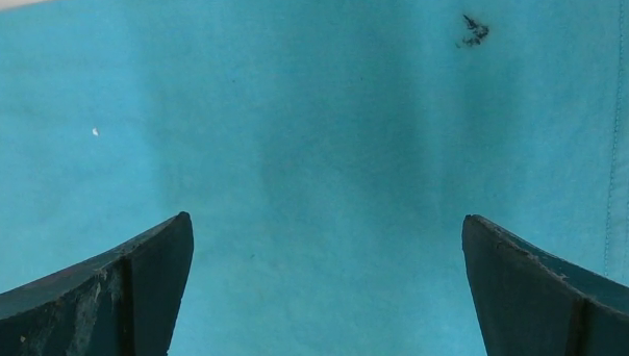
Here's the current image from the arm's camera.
the point at <486, 55> or the point at <513, 336> nearer camera: the point at <513, 336>
the point at <423, 329> or the point at <531, 83> in front: the point at <531, 83>
excess range of the point at <132, 176> relative to the point at <287, 33>: 38 mm
distance from the point at <531, 83> to the point at <132, 176>: 180 mm
measured distance the point at <486, 55> to the point at <423, 329>: 116 mm
point-to-point distance the point at <287, 33>–the point at <502, 314>: 130 mm
depth of the point at <502, 314>: 113 mm
